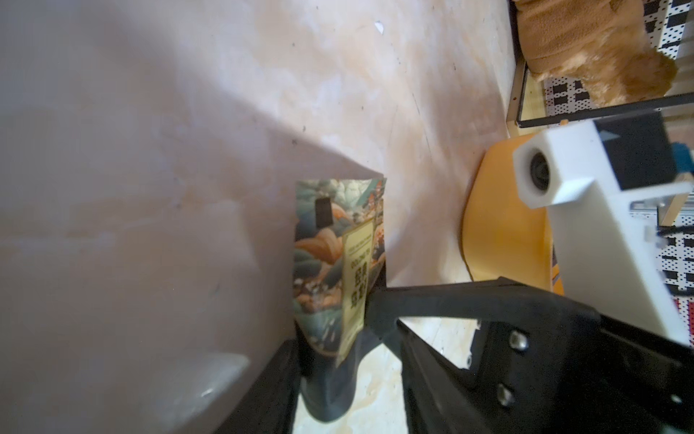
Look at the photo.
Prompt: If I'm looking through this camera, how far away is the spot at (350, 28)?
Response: around 11.4 cm

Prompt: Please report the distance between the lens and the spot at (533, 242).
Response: around 17.5 cm

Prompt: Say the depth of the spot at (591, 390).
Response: around 8.7 cm

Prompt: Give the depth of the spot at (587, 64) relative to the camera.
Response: around 29.4 cm

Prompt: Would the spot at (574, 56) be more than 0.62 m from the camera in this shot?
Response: no

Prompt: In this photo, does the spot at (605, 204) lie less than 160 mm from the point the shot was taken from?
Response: yes

